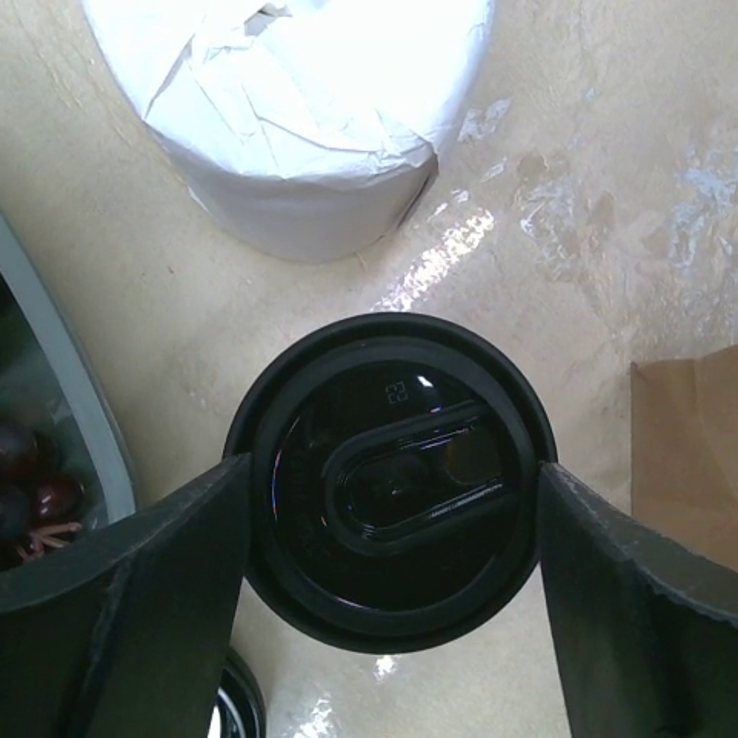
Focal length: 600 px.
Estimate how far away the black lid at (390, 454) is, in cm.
14.2
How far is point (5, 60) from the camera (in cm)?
23.2
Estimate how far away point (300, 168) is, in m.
0.141
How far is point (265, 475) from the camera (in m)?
0.140
